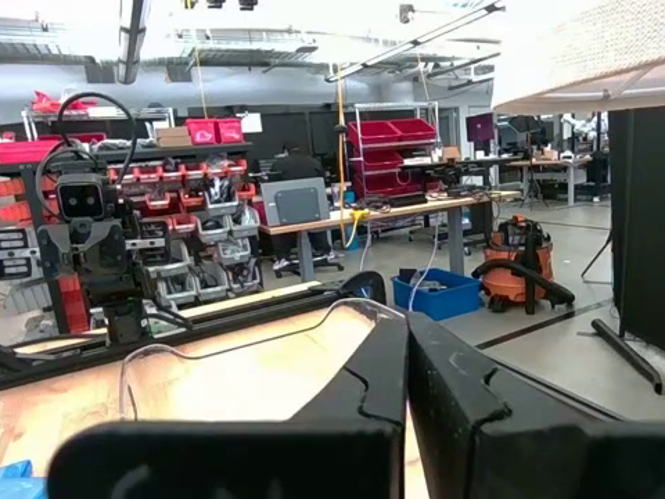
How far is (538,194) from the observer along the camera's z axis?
17.056ft

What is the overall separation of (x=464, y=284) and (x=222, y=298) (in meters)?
1.402

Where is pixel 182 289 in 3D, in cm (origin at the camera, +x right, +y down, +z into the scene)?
(-69.5, 18.4, 212.7)

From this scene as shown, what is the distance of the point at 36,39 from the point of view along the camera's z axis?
3435 millimetres

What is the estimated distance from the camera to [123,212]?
1.989 feet

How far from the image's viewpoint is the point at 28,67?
380.1 cm

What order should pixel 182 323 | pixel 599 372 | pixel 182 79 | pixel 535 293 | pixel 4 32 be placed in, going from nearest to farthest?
1. pixel 182 323
2. pixel 599 372
3. pixel 535 293
4. pixel 4 32
5. pixel 182 79

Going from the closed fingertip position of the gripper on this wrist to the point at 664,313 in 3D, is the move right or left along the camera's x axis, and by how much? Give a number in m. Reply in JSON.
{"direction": "right", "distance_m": 1.403}

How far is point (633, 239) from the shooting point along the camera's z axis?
1.930 meters

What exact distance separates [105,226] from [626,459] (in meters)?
0.597

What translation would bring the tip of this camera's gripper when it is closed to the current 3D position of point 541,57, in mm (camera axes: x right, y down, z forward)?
(50, -81, 32)

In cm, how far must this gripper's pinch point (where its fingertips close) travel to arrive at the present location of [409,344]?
2.2

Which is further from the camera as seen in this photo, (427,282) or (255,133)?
(255,133)

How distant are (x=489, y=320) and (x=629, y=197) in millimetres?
982

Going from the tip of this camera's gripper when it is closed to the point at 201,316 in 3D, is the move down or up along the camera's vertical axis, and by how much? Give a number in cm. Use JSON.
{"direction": "down", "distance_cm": 9.4}

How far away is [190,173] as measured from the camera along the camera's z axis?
2095 millimetres

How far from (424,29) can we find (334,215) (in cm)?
303.1

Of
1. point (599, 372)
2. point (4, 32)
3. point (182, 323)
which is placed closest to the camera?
point (182, 323)

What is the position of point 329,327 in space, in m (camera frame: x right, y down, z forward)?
(-0.004, 0.123, 0.706)

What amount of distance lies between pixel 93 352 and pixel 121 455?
717 mm

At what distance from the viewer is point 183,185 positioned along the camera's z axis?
6.991 ft

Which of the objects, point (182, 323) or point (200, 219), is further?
point (200, 219)

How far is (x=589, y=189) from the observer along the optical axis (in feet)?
16.211

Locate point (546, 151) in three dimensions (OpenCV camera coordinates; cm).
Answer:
(247.7, -113.0, 502.0)

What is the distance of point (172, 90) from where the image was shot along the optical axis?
409.4 cm

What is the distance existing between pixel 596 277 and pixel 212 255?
8.353ft

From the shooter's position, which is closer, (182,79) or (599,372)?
(599,372)
